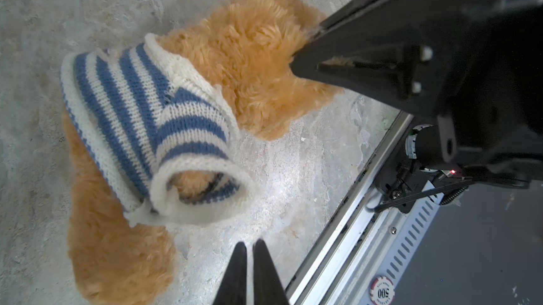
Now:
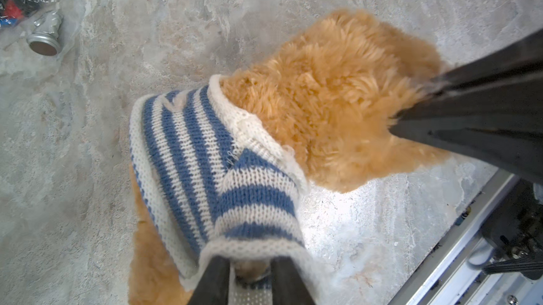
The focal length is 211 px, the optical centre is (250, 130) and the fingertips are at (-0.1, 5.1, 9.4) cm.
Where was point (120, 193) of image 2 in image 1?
[43, 179]
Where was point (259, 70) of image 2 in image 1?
[192, 28]
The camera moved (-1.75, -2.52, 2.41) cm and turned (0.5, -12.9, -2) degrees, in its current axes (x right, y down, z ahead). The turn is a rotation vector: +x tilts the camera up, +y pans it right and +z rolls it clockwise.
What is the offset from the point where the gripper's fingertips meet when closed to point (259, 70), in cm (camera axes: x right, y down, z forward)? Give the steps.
Same point in image 1: (192, 28)
Lens distortion: small, but non-square pixels can throw off triangulation
Estimated depth ≈ 12.1 cm
Right of the camera ≈ 0.5 cm
Down from the camera ≈ -3.2 cm
From the fingertips = (right, down, depth) − fingertips = (0.5, -3.2, 12.1) − (-0.1, 5.1, 9.4) = (0.6, -8.3, 2.7) cm
Would closing now pinch that exact spot? no
